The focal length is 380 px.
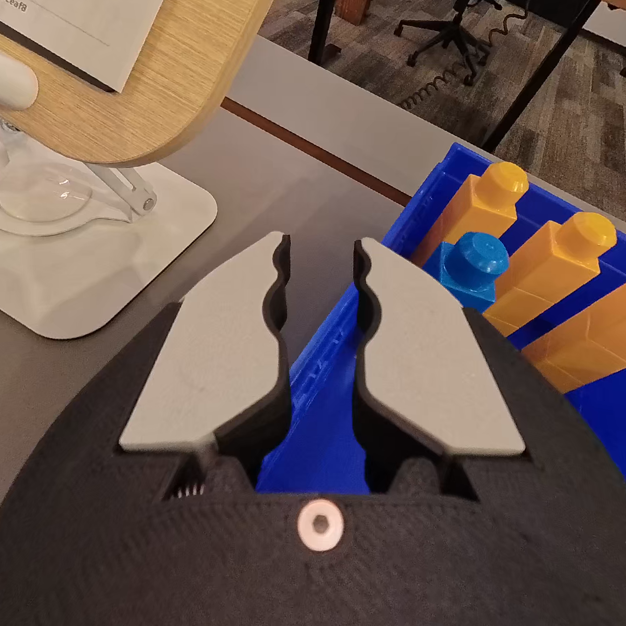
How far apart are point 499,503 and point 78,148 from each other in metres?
0.160

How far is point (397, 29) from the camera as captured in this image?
7.483ft

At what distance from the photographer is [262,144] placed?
0.381 metres

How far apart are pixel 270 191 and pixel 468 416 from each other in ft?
1.053

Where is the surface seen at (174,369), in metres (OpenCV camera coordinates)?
(-0.028, 0.010, 0.080)

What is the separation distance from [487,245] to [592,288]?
7.44 inches

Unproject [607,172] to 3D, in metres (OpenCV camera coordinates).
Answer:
(1.698, -0.828, 2.036)

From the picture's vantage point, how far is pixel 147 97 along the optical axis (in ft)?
0.398

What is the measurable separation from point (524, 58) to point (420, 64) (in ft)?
3.600

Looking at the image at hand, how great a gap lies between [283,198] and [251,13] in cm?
24.2

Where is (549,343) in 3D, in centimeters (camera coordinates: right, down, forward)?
(17.6, 2.0, 28.3)

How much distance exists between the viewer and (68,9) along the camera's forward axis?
0.119 m

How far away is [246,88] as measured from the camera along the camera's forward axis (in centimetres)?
42.2

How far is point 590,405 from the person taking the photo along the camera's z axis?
0.979 feet

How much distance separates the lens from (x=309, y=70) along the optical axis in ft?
1.539

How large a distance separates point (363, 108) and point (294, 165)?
15.8 cm

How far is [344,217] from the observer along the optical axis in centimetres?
35.6

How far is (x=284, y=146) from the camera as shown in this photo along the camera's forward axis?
387 millimetres
